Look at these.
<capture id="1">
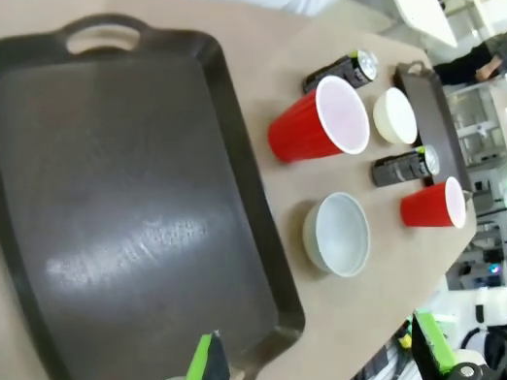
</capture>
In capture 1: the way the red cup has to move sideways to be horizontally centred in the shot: left.
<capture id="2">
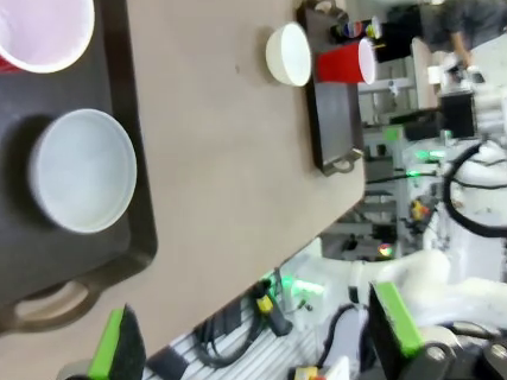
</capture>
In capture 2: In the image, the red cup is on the right.
